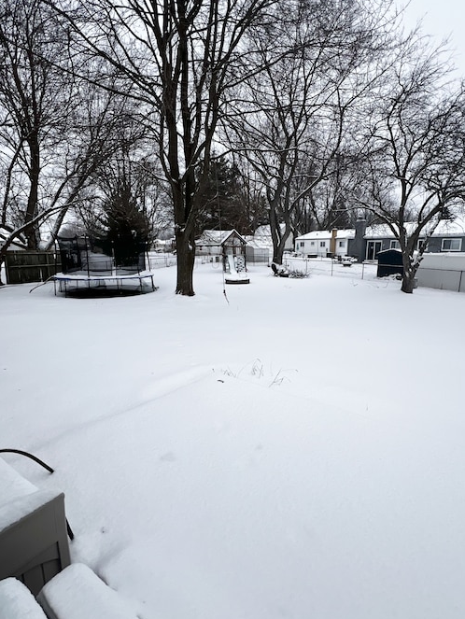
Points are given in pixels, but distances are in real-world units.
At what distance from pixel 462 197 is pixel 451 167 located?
4.43 ft

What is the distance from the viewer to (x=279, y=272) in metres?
19.7

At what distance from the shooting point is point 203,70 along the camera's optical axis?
360 inches

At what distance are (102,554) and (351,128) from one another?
1679 centimetres

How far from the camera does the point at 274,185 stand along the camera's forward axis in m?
23.2

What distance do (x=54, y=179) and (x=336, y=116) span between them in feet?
45.8

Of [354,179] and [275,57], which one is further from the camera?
[354,179]

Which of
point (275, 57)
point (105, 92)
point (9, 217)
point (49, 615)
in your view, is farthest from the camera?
point (9, 217)

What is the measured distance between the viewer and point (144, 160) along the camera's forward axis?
11.1 meters

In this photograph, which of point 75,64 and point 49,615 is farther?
point 75,64

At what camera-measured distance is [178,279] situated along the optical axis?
11.5m

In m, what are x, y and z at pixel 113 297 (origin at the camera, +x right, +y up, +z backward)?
(-3.90, 0.42, -11.81)

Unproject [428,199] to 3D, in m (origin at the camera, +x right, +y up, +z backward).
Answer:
(7.75, 4.38, -13.45)

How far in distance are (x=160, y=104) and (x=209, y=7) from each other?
2.74 m

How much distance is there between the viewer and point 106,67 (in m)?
10.4

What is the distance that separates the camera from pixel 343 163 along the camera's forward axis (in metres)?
11.9

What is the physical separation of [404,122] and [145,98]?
9.62 meters

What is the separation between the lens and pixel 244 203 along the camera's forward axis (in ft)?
103

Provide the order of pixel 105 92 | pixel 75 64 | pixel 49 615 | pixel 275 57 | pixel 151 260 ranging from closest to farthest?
1. pixel 49 615
2. pixel 75 64
3. pixel 275 57
4. pixel 105 92
5. pixel 151 260

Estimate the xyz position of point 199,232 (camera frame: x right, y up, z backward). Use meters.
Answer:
(-3.07, 7.37, -33.35)

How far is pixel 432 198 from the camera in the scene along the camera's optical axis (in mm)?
14844

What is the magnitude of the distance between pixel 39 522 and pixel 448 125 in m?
15.3

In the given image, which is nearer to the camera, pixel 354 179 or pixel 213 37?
pixel 213 37
